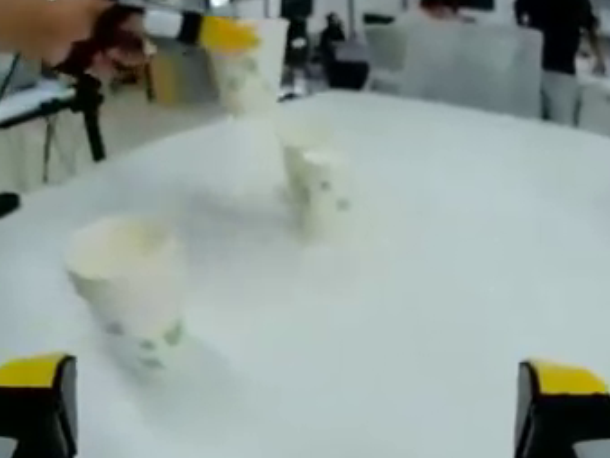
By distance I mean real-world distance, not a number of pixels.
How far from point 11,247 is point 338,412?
447mm

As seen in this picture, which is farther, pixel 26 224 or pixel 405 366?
pixel 26 224

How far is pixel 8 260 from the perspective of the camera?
366 millimetres

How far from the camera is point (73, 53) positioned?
0.291 m

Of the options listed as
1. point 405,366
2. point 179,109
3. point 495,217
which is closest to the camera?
point 405,366

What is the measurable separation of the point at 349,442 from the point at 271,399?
59 mm

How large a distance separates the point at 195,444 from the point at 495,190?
48.9cm

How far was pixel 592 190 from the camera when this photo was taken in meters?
0.484

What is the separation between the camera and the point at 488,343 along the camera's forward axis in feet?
0.851

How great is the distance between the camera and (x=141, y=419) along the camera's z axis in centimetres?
21.1

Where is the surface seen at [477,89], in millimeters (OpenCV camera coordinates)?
(507, -396, 979)

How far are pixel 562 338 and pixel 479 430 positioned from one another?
11.8 centimetres

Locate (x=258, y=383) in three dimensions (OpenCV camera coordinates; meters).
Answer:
(-0.030, 0.105, 0.244)

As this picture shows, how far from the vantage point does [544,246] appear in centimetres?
36.7

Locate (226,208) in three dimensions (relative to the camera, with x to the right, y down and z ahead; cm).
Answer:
(-10.0, -2.6, 47.9)

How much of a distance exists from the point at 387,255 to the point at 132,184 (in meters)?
0.414

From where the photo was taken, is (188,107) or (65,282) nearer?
(65,282)

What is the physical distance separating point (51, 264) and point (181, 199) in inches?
8.05

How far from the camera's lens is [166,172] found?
0.607m

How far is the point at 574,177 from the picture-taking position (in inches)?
20.93

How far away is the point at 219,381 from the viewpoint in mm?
245

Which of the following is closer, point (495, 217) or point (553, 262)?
point (553, 262)

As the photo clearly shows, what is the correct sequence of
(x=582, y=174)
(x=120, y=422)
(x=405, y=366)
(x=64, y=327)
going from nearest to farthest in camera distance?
1. (x=120, y=422)
2. (x=405, y=366)
3. (x=64, y=327)
4. (x=582, y=174)
